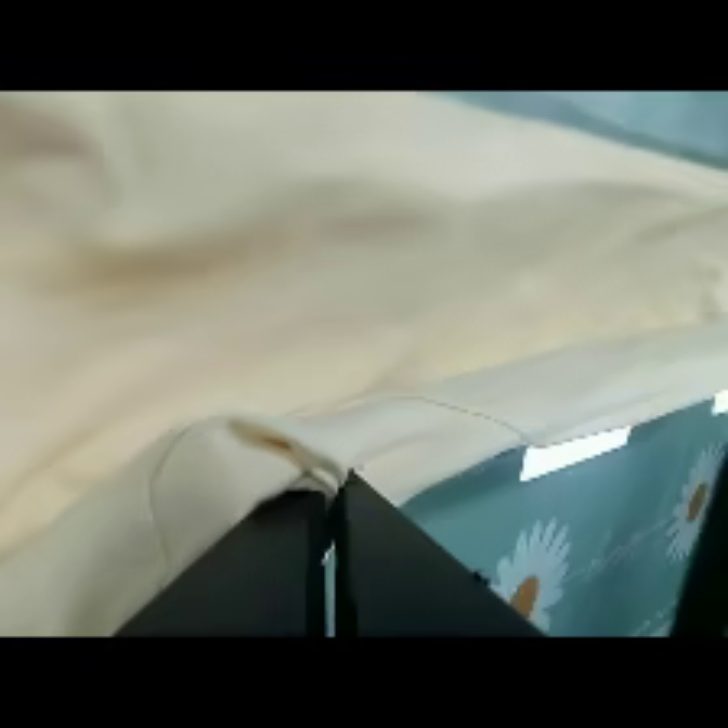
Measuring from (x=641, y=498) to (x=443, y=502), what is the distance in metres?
0.258

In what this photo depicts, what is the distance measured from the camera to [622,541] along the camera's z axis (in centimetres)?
59.4

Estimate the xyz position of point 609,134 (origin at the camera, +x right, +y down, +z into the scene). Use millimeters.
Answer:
(149, -134, 431)

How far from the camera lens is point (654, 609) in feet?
2.255

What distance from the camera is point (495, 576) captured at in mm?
471

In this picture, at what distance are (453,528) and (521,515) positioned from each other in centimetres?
6.8

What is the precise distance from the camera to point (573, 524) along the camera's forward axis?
527 millimetres

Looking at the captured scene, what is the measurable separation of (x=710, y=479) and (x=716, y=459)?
0.019 metres

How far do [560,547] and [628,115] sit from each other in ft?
0.902

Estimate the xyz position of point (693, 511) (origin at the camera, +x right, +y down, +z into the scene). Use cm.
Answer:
(31.4, 12.0, 69.1)

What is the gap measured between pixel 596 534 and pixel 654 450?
88 millimetres

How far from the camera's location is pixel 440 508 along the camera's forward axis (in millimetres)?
409

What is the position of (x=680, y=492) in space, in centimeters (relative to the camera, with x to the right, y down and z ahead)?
(28.7, 9.7, 65.6)

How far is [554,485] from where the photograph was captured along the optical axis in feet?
1.613

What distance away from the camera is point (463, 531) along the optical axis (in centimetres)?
43.1

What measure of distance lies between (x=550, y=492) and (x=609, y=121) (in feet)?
0.728

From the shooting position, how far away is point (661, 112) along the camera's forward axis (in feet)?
1.523

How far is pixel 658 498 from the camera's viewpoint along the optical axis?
622mm
